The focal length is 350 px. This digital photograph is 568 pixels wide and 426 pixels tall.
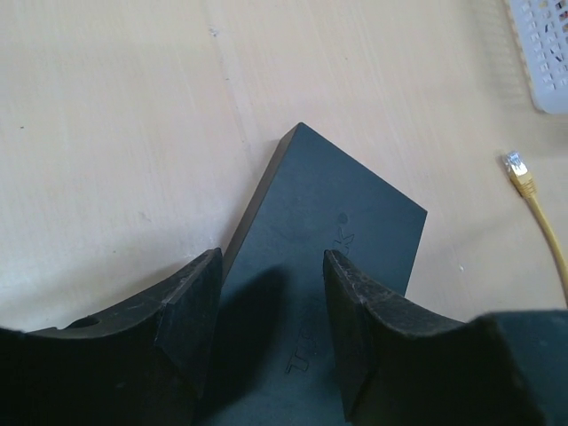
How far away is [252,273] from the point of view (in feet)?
0.51

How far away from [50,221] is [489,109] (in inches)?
13.19

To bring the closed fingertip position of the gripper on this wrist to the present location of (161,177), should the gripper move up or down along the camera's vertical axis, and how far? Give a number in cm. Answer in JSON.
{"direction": "up", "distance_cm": 3.6}

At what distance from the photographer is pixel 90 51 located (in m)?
0.17

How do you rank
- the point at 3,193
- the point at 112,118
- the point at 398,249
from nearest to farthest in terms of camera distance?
the point at 3,193 < the point at 112,118 < the point at 398,249

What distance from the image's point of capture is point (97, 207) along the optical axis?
156 millimetres

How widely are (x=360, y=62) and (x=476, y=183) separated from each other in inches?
5.24

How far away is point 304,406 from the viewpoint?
6.02 inches

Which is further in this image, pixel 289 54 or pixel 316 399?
pixel 289 54

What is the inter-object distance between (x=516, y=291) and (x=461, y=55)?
0.20m

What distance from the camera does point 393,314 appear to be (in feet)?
0.26

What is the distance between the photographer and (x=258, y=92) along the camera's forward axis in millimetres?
203

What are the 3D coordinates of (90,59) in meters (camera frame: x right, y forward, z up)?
(-0.094, 0.166, 0.077)

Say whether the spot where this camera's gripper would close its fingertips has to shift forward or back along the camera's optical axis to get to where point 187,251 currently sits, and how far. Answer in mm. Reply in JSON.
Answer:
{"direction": "forward", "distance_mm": 21}

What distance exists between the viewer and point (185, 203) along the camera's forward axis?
0.569 feet

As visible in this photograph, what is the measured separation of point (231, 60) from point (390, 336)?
0.613 ft

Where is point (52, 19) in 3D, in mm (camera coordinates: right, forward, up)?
(-110, 161, 93)

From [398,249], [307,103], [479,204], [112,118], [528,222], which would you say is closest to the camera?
[112,118]

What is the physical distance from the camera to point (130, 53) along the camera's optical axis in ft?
0.57

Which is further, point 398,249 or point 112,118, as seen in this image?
point 398,249

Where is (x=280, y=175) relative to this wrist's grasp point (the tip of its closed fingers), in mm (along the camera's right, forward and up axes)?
(3, 20, 37)

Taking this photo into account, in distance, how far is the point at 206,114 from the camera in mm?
187

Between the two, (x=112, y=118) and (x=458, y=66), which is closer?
(x=112, y=118)

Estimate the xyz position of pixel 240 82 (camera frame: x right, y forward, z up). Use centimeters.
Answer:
(-2.7, 19.9, 7.8)

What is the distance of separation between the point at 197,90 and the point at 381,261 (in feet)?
0.45

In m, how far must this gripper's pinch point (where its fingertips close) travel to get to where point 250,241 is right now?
0.01

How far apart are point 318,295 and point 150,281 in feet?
0.26
